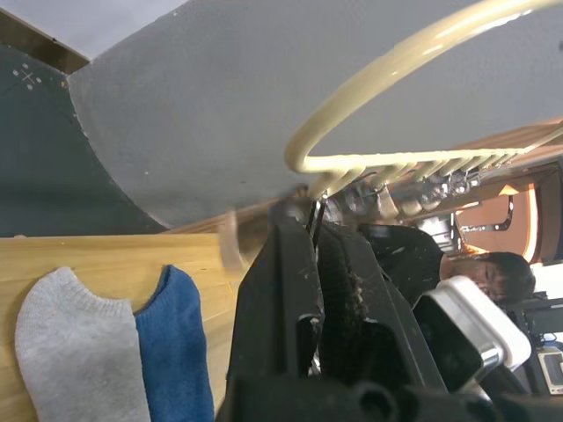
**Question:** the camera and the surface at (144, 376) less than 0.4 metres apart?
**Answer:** yes

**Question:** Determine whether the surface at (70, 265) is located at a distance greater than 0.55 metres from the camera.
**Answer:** no

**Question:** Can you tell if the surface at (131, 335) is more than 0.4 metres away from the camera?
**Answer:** no

